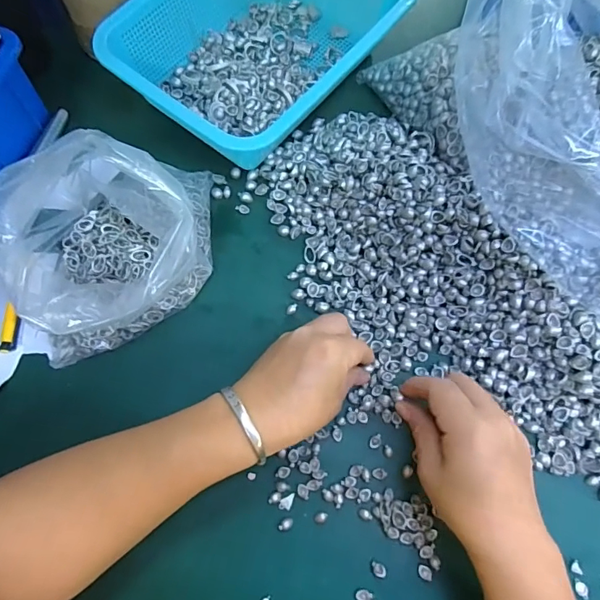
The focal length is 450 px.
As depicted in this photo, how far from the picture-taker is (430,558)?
0.318m

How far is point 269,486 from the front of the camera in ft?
1.090

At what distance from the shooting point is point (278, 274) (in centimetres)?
39.4

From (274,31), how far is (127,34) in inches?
6.08

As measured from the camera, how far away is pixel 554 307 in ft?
1.141

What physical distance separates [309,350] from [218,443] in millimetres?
82

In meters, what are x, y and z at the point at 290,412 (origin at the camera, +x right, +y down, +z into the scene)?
(-0.006, 0.072, 0.286)

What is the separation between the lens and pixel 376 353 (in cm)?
36.8

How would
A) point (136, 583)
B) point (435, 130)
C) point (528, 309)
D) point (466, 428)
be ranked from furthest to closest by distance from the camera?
1. point (435, 130)
2. point (528, 309)
3. point (136, 583)
4. point (466, 428)

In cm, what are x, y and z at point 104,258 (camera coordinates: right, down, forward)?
(-15.7, -3.3, 35.8)

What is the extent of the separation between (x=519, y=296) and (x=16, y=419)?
39.3 centimetres

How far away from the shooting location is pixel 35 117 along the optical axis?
1.325 feet

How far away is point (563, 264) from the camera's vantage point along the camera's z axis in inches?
14.20

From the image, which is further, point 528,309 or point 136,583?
point 528,309

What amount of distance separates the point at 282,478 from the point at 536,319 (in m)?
0.230

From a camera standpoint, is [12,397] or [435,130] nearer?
[12,397]

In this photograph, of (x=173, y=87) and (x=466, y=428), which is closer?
(x=466, y=428)

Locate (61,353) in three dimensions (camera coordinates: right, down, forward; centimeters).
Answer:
(-18.8, 4.2, 35.1)

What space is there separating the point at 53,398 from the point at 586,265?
43.1 cm

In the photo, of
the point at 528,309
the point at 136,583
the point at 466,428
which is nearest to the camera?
the point at 466,428

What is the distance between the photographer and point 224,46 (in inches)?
18.09

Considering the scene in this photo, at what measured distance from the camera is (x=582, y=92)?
14.72 inches

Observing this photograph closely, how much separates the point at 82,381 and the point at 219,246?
15.6 cm
